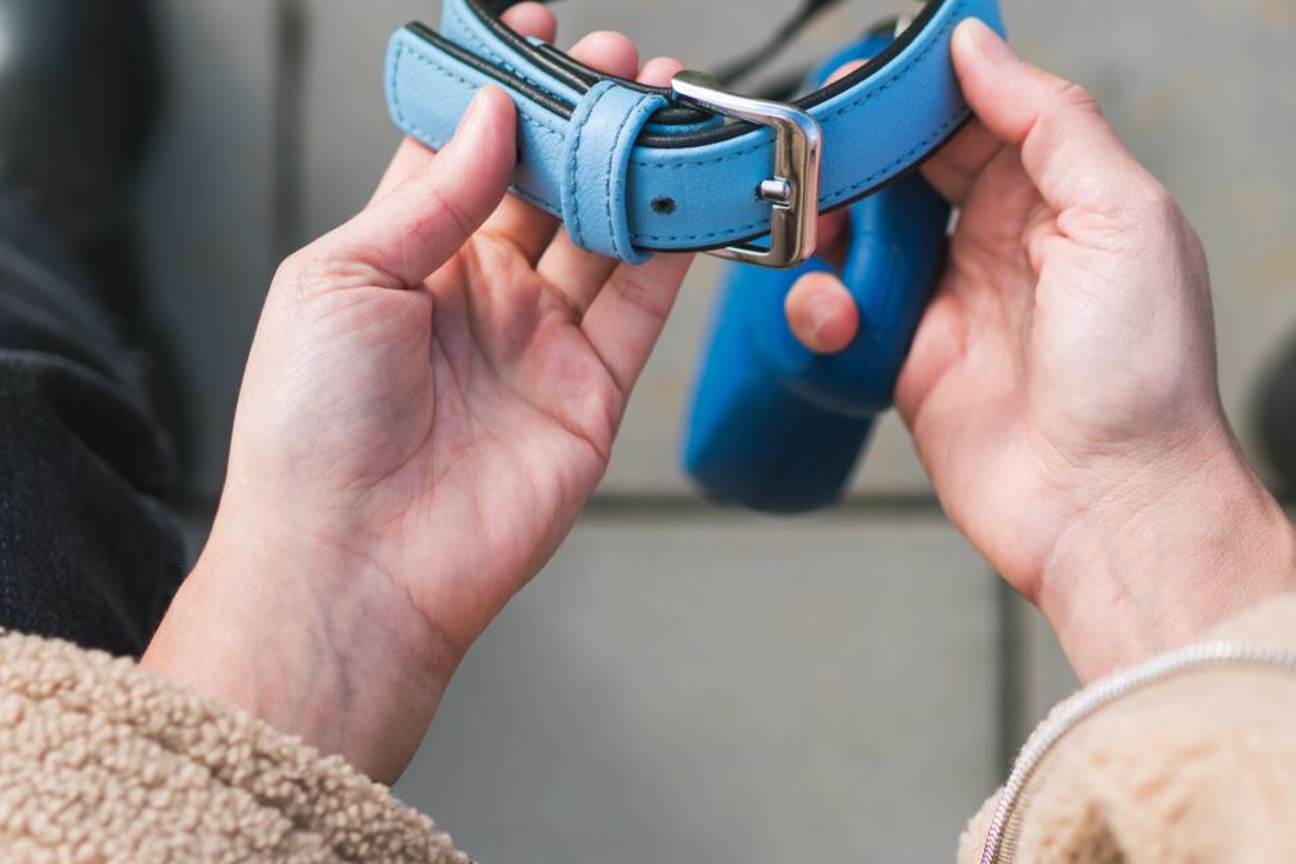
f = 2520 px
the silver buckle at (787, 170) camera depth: 57 cm
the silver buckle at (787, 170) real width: 3 cm
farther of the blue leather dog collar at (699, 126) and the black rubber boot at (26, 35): the black rubber boot
